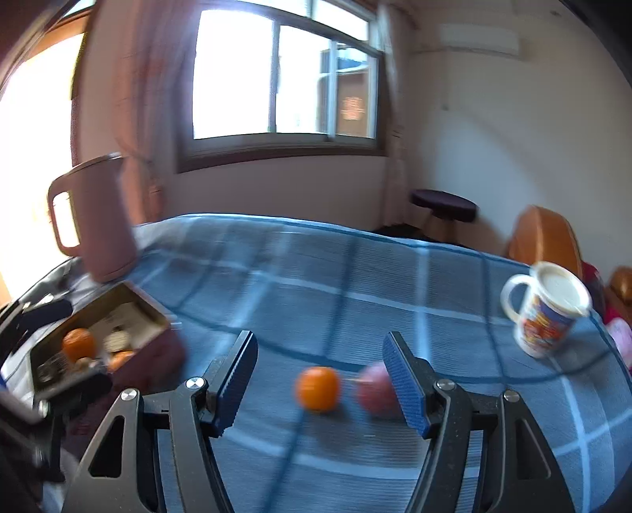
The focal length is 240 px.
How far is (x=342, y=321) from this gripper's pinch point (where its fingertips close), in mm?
150

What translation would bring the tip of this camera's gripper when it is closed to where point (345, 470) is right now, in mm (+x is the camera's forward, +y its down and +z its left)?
(4, 109, -18)

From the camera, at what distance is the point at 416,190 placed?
189.7 centimetres

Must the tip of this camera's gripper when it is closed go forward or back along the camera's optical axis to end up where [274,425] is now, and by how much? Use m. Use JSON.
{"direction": "forward", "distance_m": 0.037}

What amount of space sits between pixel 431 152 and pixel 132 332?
2543mm

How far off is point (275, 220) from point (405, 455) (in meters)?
0.368

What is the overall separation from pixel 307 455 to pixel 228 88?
4.954 ft

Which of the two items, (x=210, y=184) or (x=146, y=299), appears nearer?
(x=146, y=299)

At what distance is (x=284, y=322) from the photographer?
0.885 ft

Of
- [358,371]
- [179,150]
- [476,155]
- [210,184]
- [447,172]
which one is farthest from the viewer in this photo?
[447,172]

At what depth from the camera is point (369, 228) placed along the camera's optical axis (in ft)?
7.549

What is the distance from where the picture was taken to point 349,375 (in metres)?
0.215

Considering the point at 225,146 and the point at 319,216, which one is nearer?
the point at 225,146

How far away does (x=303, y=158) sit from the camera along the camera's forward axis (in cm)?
145.3

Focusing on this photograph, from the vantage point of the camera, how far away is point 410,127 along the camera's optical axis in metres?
2.018

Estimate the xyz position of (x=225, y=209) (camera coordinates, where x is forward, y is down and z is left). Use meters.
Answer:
(1.220, -0.338, 0.506)

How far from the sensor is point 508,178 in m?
1.541

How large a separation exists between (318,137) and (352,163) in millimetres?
376

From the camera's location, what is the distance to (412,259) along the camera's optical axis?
0.326 m

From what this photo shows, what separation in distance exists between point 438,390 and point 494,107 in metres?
2.478

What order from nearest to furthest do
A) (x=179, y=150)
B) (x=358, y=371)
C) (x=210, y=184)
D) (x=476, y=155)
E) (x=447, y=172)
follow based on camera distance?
(x=358, y=371) → (x=179, y=150) → (x=210, y=184) → (x=476, y=155) → (x=447, y=172)

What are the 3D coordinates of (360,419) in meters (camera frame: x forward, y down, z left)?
(0.173, 0.123, -0.035)

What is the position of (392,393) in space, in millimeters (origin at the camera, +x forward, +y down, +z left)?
(156, 89, -54)

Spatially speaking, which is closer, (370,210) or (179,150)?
(179,150)

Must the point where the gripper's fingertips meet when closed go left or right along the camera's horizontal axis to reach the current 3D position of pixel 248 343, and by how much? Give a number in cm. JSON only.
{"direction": "left", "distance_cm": 3.4}

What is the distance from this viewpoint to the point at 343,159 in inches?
67.01

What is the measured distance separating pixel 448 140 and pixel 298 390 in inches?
96.82
